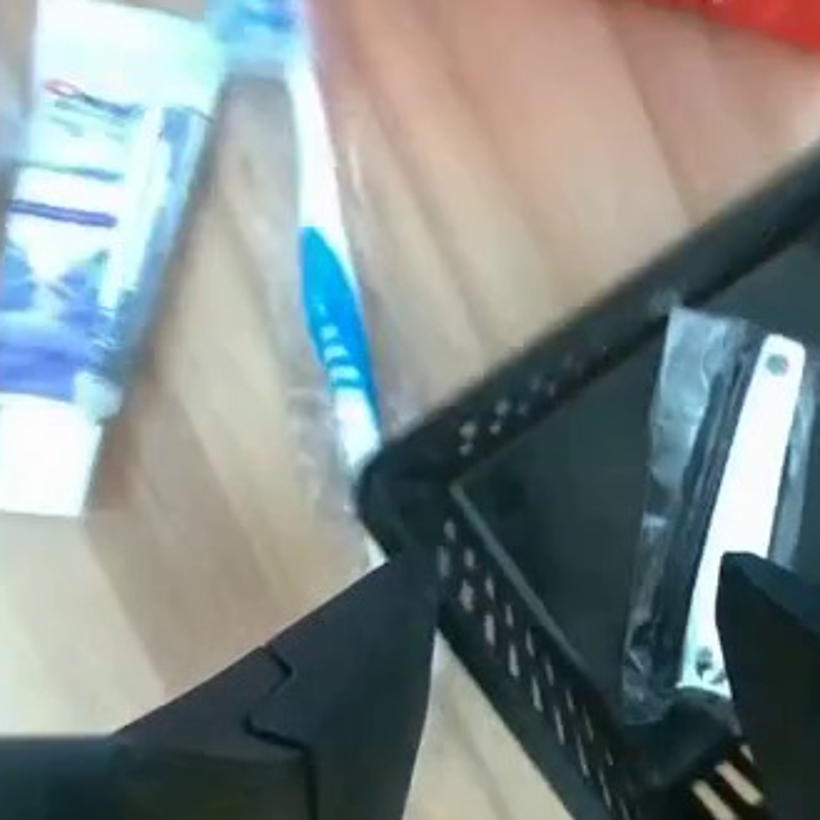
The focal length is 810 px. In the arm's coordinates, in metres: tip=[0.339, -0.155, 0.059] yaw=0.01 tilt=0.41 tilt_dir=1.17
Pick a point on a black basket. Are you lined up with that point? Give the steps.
Black basket: at (472, 487)
Where the gripper would land: (513, 530)
Error right in the picture ≈ -0.010 m
Error up in the picture ≈ 0.009 m
Picture right, in the arm's axes = (cos(yaw), sin(yaw)) = (cos(0.01), sin(0.01)) = (1.000, 0.010)
Picture up, in the arm's axes = (-sin(yaw), cos(yaw)) = (-0.010, 1.000)
Move = error right × picture right + error up × picture up = -0.010 × (1.000, 0.010) + 0.009 × (-0.010, 1.000) = (-0.010, 0.009) m
New position = tip + move = (0.339, -0.155) + (-0.010, 0.009) = (0.329, -0.146) m
Distance to move = √((-0.010)² + 0.009²) = 0.013 m
Lined up (within 0.02 m)? 0.013 < 0.02, so yes
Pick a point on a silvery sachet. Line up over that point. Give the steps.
Silvery sachet: at (716, 509)
Where the gripper would land: (513, 530)
Error right in the picture ≈ 0.042 m
Error up in the picture ≈ 0.005 m
Picture right, in the arm's axes = (cos(yaw), sin(yaw)) = (cos(0.01), sin(0.01)) = (1.000, 0.010)
Picture up, in the arm's axes = (-sin(yaw), cos(yaw)) = (-0.010, 1.000)
Move = error right × picture right + error up × picture up = 0.042 × (1.000, 0.010) + 0.005 × (-0.010, 1.000) = (0.042, 0.005) m
New position = tip + move = (0.339, -0.155) + (0.042, 0.005) = (0.381, -0.150) m
Distance to move = √(0.042² + 0.005²) = 0.042 m
Already lined up (within 0.02 m)? 0.042 ≥ 0.02, so no
